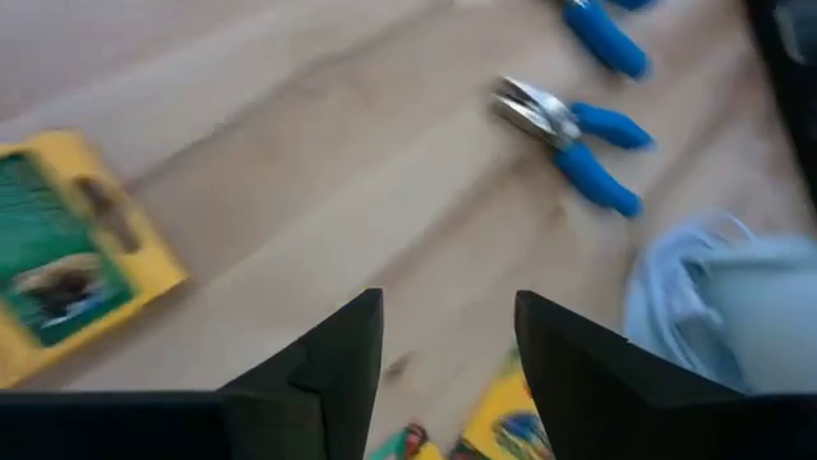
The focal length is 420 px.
- To tow the pliers located at <568, 133> closer to the centre of the photo, which side of it should the rope be tied to, right or left?
= left
- Starting from the centre of the picture, which direction leads away from the boxy yellow-and-green crayon box located at <70, 256>, left or right?
= right
